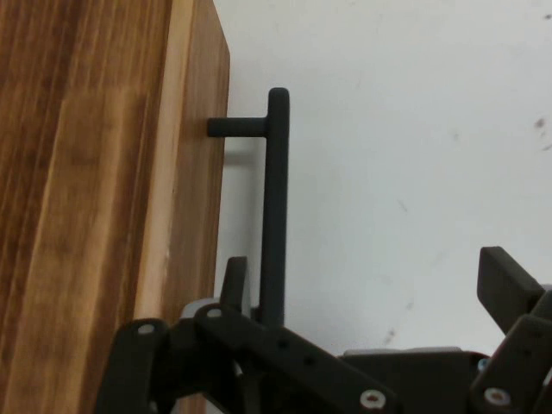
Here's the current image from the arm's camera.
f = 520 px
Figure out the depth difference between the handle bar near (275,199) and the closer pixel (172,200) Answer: Taking pixel (172,200) as the reference, the handle bar near (275,199) is farther away by 5 cm.
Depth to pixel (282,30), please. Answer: The camera depth at pixel (282,30) is 45 cm.
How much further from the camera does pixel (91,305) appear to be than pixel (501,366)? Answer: From the viewpoint, pixel (91,305) is farther than pixel (501,366) by approximately 14 cm.
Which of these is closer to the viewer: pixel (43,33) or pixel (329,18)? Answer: In the comparison between pixel (43,33) and pixel (329,18), the closer to the camera is pixel (43,33).
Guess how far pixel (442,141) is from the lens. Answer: Looking through the camera, pixel (442,141) is about 39 cm away.
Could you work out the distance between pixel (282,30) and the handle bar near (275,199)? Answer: The real-world distance between pixel (282,30) and the handle bar near (275,199) is approximately 20 cm.
